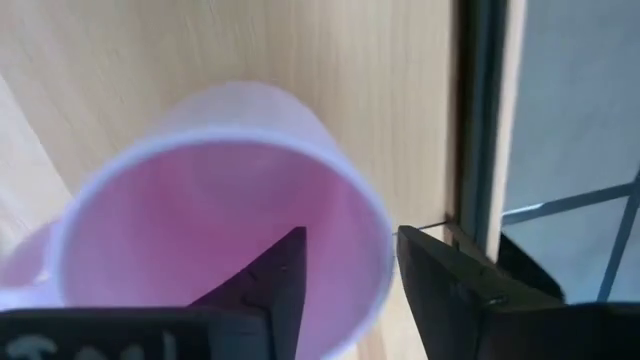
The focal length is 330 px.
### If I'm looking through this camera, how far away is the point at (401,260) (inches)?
The depth is 4.0 inches.

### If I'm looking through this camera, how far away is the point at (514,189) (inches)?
The depth is 50.2 inches.

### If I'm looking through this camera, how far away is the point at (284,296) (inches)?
The depth is 2.8 inches.

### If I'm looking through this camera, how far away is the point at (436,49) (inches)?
The depth is 6.4 inches.

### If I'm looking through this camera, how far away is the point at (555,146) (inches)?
The depth is 48.4 inches.

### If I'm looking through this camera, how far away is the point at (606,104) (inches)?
The depth is 47.2 inches.

